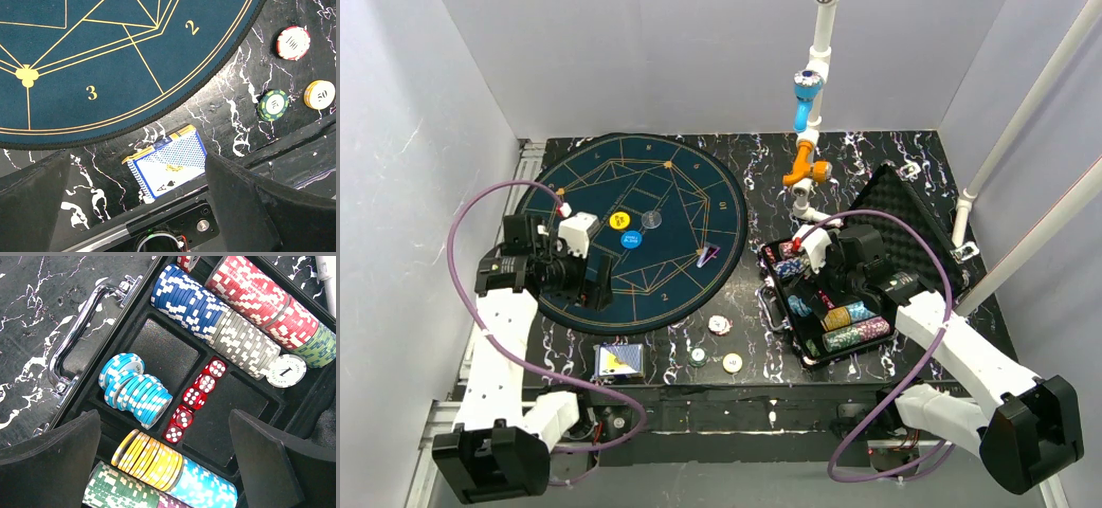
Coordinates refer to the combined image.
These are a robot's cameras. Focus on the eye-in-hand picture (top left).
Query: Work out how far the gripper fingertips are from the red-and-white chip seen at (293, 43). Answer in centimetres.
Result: About 27.5 cm
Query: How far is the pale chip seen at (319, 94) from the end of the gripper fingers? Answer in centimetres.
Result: About 31.2 cm
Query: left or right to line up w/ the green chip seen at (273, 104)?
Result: Right
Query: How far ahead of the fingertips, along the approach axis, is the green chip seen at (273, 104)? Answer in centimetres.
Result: About 14.1 cm
